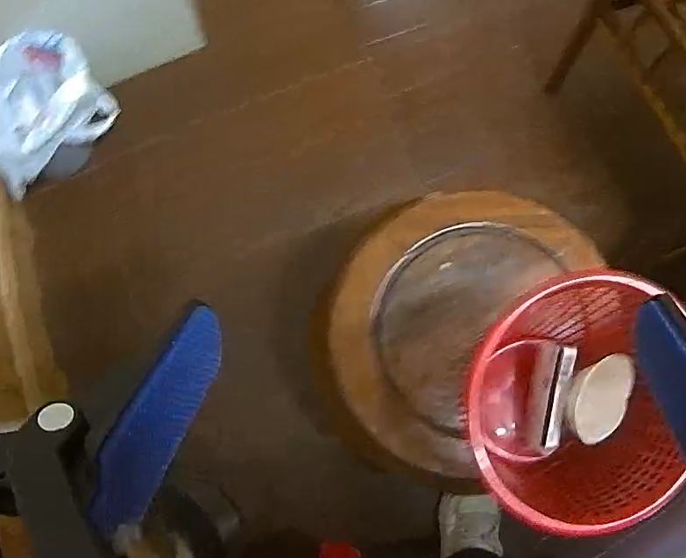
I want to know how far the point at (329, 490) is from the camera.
Relative to the camera, the point at (329, 490) sits at a depth of 88.9cm.
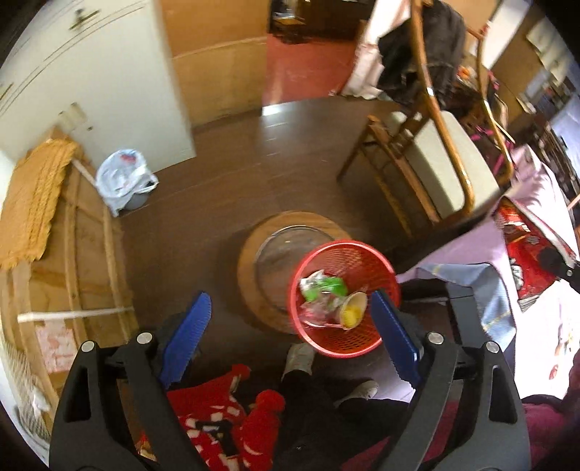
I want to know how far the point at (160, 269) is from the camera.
Relative to the camera, the point at (160, 269) sits at a depth of 84.5cm.
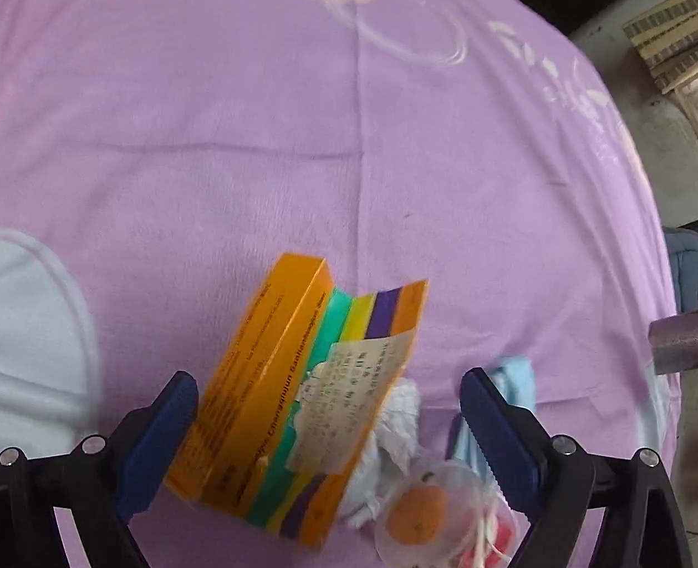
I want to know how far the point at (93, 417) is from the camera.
Relative to the camera, the point at (93, 417) sits at a depth of 10.1cm.
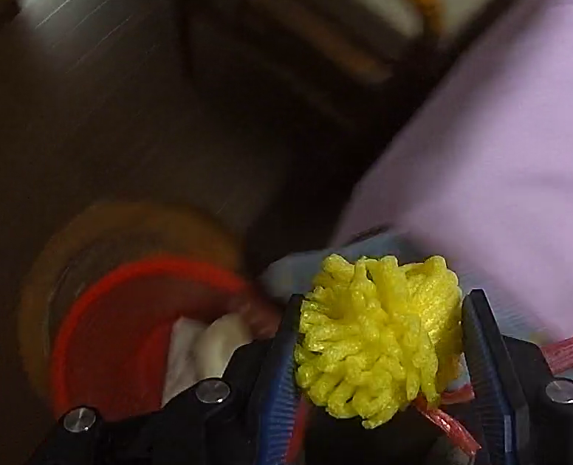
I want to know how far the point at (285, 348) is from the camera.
Relative to the camera, the point at (285, 348) sits at a depth of 10.0cm.
